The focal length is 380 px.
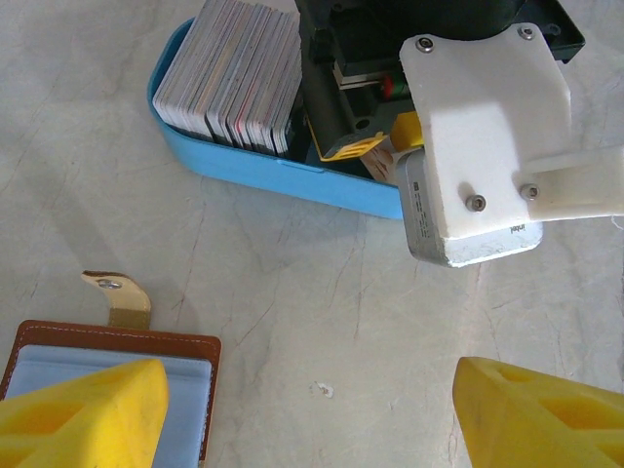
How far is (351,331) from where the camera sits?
0.215 meters

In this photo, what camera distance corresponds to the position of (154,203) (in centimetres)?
23.3

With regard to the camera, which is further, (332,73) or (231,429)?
(231,429)

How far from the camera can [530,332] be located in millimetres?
223

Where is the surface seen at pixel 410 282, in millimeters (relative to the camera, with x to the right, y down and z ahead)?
(62, 28, 229)

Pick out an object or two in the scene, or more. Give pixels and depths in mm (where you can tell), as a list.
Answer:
- card holder (97, 366)
- blue tray (292, 180): 212 mm

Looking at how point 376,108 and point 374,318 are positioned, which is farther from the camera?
point 374,318

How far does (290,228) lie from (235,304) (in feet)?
0.184

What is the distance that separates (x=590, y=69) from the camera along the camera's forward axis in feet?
1.007

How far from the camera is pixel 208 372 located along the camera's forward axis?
0.193 m

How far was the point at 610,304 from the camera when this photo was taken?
0.233 metres

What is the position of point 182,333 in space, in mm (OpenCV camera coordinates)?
(-66, 52, 202)

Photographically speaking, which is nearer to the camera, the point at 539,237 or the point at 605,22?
the point at 539,237

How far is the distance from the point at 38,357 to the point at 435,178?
20.2cm

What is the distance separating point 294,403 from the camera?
199 mm

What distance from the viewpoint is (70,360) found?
189 millimetres

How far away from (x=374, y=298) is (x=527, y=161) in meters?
0.123

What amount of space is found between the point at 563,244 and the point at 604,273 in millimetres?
30
